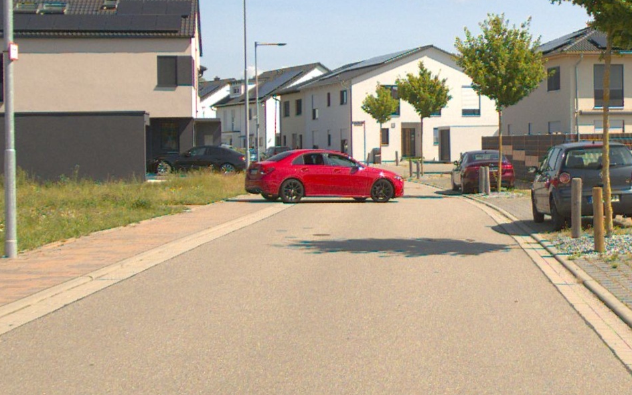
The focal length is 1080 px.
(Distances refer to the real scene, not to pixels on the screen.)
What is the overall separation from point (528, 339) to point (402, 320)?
4.36 ft

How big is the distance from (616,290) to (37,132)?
41.9 meters

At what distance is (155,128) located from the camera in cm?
5342

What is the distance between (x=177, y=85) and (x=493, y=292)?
42.6 m

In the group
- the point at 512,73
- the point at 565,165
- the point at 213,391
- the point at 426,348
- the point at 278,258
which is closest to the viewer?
the point at 213,391

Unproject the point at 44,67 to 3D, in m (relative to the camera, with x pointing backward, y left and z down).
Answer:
(-52.04, 12.52, -5.77)

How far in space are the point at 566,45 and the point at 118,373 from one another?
48514 mm

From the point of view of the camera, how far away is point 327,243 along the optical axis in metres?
16.6

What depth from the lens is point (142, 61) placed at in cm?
5231

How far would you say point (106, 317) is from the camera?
32.0ft

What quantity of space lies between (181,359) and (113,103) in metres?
45.6

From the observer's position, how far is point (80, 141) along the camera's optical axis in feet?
163

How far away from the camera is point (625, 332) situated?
8654mm

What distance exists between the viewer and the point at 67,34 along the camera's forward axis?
51992 mm

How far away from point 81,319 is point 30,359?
1.71 metres

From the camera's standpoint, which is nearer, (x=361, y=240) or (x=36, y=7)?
(x=361, y=240)

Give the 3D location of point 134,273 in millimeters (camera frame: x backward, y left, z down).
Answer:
(-13030, 2092, 833)

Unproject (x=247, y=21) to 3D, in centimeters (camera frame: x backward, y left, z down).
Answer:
(-3500, 218, -539)

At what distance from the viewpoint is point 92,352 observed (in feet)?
26.9

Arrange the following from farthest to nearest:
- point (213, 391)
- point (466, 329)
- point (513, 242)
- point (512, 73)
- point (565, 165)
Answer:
point (512, 73) → point (565, 165) → point (513, 242) → point (466, 329) → point (213, 391)

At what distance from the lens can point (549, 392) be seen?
21.9ft
